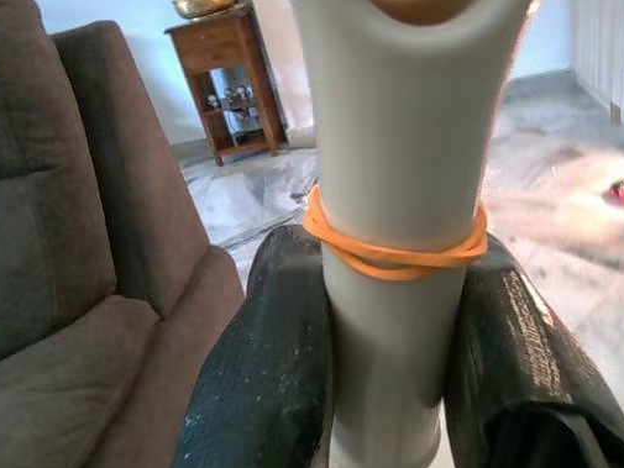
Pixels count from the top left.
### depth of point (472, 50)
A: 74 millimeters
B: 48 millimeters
A: 74 millimeters

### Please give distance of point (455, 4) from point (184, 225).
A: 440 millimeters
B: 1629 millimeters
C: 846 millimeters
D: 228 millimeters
C: 846 millimeters

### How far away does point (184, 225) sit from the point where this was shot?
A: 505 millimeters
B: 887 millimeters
B: 887 millimeters

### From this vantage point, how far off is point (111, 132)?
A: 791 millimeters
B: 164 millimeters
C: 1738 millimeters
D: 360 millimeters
A: 791 millimeters

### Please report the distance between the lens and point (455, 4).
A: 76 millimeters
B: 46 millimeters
A: 76 millimeters

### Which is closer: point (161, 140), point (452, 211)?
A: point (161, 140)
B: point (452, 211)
B: point (452, 211)

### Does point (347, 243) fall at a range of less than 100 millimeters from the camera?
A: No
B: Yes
B: Yes

